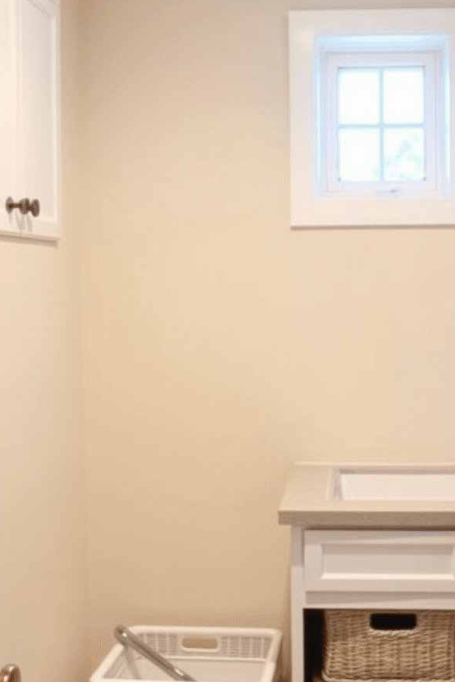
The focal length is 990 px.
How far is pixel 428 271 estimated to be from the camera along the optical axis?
9.33 ft

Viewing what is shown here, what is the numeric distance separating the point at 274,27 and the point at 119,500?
1.45m

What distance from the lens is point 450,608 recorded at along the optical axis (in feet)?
7.78

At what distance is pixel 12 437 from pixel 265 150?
115cm

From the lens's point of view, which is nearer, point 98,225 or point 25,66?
point 25,66

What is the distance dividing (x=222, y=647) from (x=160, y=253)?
45.4 inches

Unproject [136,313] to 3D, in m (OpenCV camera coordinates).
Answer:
(-0.27, -0.08, 2.92)

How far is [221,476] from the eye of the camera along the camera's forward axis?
9.58 feet

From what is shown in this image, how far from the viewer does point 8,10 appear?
2189 mm

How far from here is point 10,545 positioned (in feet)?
7.36

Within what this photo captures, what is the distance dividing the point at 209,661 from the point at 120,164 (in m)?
1.45

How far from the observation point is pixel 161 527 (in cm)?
294

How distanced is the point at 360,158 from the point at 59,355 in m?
1.05

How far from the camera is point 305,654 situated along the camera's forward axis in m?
2.59

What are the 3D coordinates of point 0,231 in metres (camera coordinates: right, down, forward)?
(-0.48, -0.23, 2.13)

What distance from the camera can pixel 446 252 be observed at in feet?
9.30

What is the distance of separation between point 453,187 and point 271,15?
73cm

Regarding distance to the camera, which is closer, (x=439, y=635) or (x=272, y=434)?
(x=439, y=635)

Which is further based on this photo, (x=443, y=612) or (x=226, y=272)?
(x=226, y=272)

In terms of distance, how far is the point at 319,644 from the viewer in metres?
2.58

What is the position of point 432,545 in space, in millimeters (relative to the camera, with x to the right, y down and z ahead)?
(491, 492, 2350)
